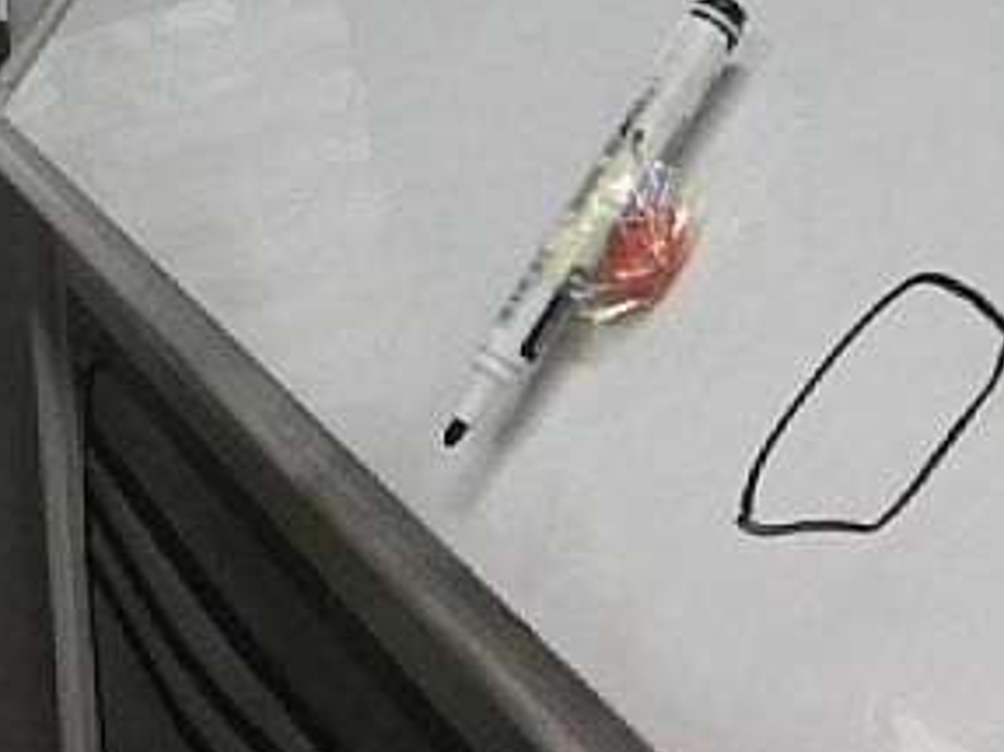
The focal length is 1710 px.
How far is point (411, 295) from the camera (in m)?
0.525
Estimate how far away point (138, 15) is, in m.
0.730
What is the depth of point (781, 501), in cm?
39.5
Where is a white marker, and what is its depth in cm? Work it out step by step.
Pixel: (694, 54)
Edges: (452, 446), (730, 0)
Apparent size = sqrt((730 - 452)^2 + (446 - 0)^2) = 526 px
True size ≈ 13.5 cm
Distance from the camera = focal length * true size / apparent size = 1710 * 13.5 / 526 = 43.9 cm
